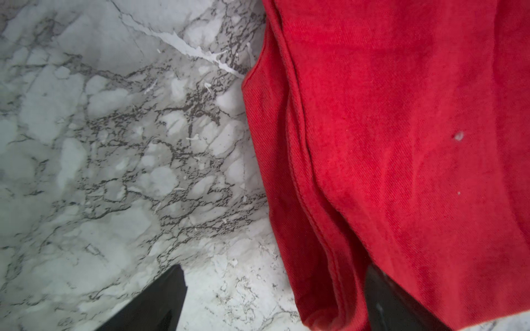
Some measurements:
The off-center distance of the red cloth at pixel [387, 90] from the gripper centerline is 8 centimetres right.
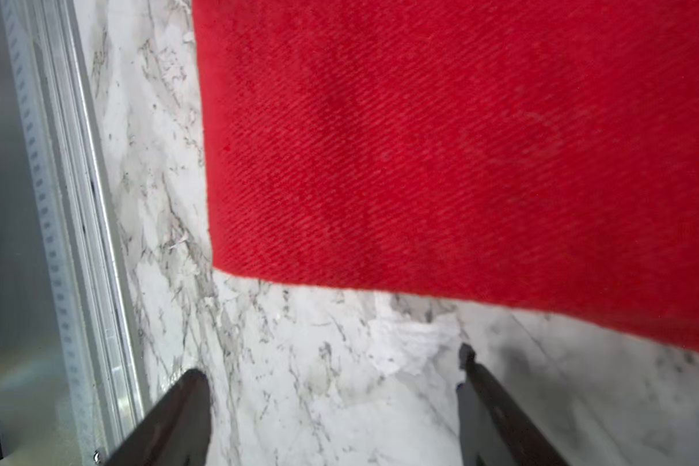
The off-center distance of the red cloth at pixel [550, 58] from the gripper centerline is 4 centimetres right.
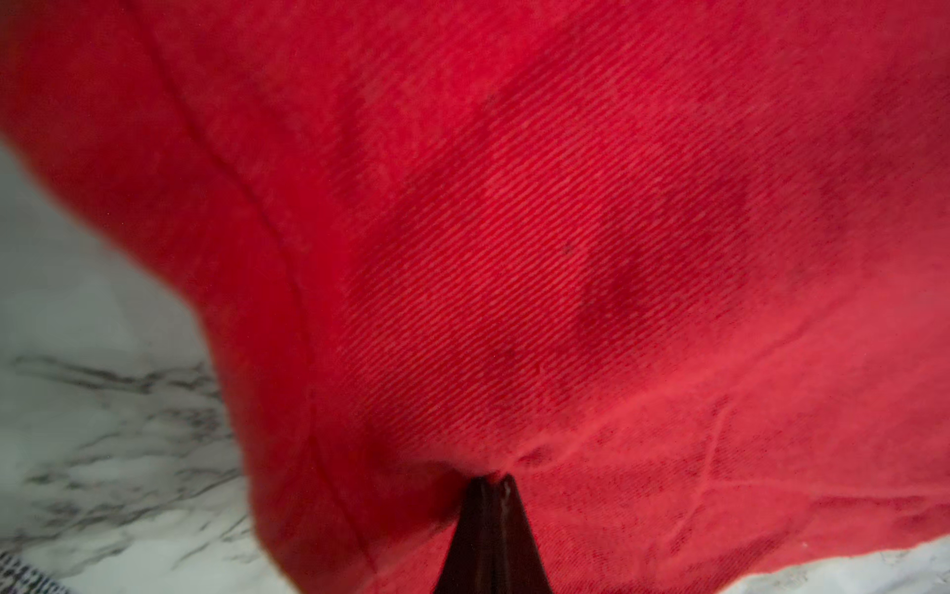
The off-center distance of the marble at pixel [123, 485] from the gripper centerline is 8 centimetres left.
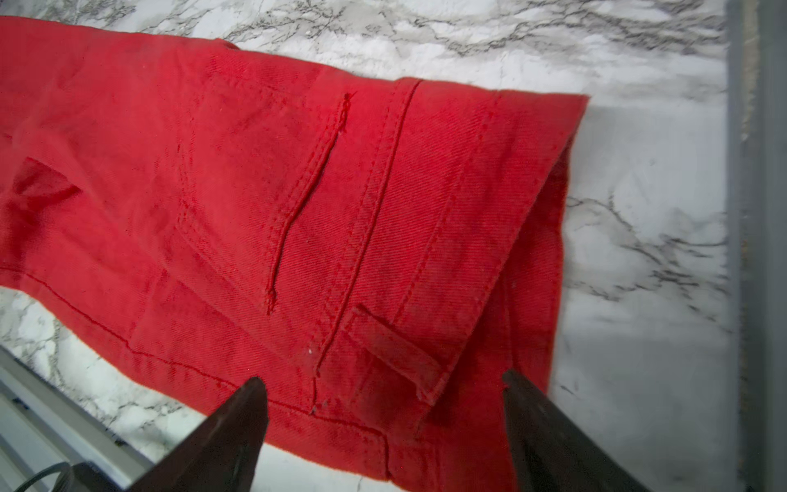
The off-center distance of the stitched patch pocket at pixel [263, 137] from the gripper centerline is 7 centimetres left.
